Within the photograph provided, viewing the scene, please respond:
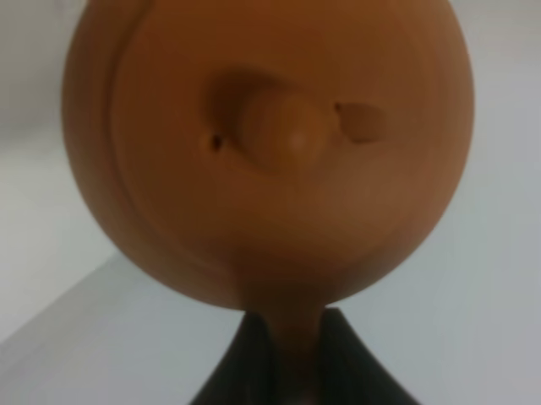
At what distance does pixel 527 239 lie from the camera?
416 millimetres

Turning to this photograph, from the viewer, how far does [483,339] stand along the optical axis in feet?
1.42

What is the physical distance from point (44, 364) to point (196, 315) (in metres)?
0.13

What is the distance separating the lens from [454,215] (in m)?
0.42

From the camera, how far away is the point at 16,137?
20.2 centimetres

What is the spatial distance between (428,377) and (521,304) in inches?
3.89

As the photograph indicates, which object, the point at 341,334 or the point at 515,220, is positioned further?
the point at 515,220

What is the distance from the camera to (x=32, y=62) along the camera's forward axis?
17.2cm

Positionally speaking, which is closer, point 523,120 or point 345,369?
point 345,369

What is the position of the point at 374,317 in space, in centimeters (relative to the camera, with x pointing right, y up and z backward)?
(9.0, -9.5, -43.2)

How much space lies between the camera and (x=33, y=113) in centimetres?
19.7

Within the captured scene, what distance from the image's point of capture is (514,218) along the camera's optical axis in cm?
41.4

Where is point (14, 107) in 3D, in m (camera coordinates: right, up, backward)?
(-0.092, 0.035, -0.186)

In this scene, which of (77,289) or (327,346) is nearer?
(327,346)

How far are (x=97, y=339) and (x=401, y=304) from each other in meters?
0.25

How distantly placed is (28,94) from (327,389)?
0.495 ft

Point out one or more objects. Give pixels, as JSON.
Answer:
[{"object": "teapot", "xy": [270, 143]}]

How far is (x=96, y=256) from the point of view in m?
0.40
